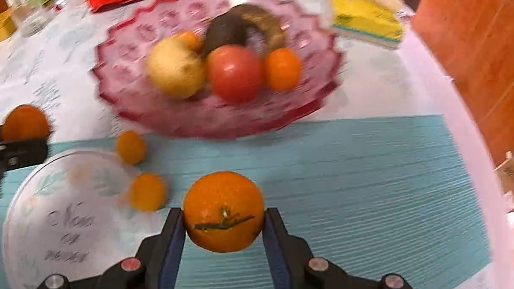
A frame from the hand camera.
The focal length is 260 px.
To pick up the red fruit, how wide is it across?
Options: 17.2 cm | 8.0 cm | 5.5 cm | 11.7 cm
5.5 cm
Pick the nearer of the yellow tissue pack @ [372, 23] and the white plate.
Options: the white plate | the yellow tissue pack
the white plate
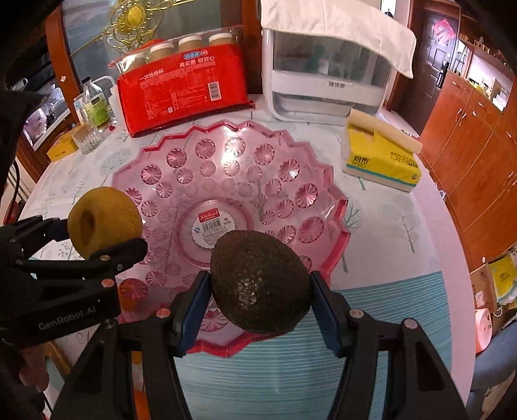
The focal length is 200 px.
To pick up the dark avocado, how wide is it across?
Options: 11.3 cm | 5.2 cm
5.2 cm
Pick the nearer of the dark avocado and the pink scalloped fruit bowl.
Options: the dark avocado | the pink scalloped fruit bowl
the dark avocado
